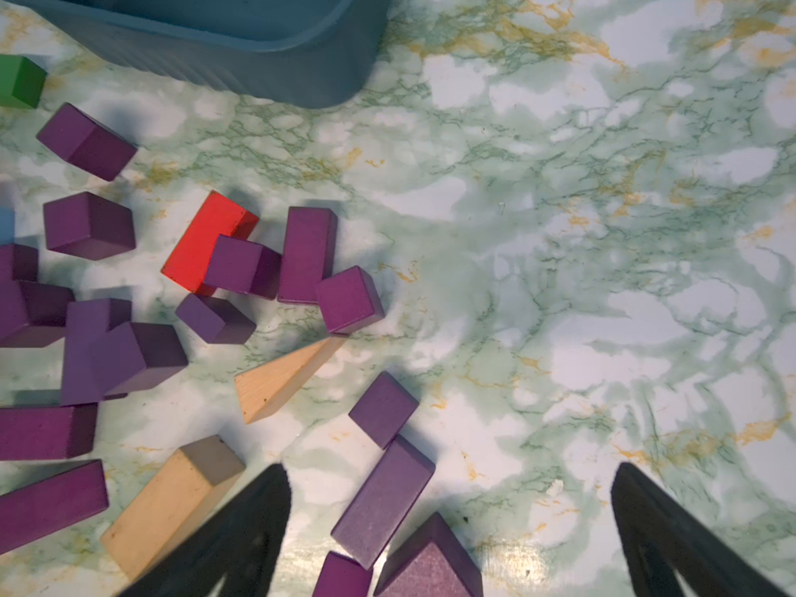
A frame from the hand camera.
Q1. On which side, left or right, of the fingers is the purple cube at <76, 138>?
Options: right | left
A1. left

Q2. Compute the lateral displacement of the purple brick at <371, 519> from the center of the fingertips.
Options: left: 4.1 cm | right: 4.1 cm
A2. left: 4.1 cm

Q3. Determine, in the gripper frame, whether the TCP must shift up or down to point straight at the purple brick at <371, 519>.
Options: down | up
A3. down

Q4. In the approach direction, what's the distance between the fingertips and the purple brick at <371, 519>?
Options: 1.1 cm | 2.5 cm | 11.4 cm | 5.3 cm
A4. 5.3 cm

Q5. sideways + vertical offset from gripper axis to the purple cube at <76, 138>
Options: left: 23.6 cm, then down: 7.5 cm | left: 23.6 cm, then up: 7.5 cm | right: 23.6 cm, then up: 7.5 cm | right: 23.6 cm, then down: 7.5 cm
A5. left: 23.6 cm, then up: 7.5 cm

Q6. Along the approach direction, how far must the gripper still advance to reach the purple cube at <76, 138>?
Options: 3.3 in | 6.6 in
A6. 6.6 in

